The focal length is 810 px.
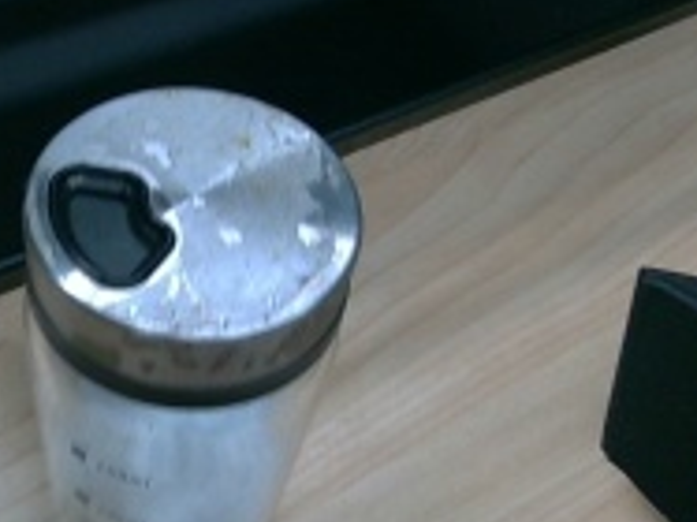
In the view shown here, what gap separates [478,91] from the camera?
1.055ft

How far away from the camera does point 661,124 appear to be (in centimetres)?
33.8

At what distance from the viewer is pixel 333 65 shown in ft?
1.007

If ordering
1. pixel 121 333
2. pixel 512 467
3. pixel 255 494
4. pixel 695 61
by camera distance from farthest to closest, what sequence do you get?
pixel 695 61, pixel 512 467, pixel 255 494, pixel 121 333

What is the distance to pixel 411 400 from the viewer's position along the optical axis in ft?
0.748

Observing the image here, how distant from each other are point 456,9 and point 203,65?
0.364ft

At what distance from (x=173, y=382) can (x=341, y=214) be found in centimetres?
3.7

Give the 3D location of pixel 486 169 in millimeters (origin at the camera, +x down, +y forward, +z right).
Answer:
(-31, 300, 46)

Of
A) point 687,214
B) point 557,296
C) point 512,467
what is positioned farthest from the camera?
point 687,214

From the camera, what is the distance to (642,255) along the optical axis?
0.287 metres

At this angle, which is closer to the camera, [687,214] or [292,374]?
[292,374]

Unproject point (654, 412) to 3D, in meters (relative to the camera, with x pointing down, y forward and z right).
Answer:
(0.016, 0.092, 0.031)

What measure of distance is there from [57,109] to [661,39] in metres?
0.256

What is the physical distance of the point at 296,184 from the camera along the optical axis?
0.428 feet

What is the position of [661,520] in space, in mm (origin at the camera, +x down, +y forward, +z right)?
(66, 222, 77)

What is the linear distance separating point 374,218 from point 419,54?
0.084 m

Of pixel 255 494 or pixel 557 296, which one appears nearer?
pixel 255 494

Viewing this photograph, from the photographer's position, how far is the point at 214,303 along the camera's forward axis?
11.4cm

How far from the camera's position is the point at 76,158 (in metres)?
0.125

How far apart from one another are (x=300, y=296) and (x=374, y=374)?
11.6 cm

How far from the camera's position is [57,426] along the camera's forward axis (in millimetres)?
139

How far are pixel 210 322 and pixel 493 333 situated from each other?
5.97 inches
